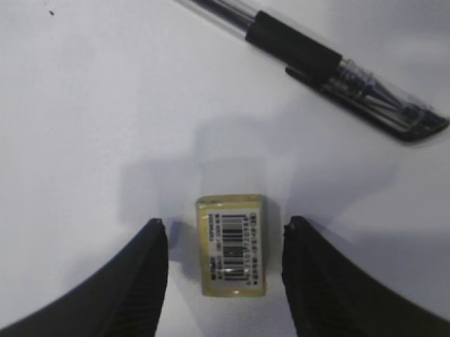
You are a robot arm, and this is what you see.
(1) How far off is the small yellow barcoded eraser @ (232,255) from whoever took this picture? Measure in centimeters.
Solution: I'd estimate 11.4 centimeters.
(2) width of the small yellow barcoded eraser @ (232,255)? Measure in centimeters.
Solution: The small yellow barcoded eraser @ (232,255): about 2.2 centimeters.
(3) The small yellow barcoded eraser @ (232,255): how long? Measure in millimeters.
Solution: About 34 millimeters.
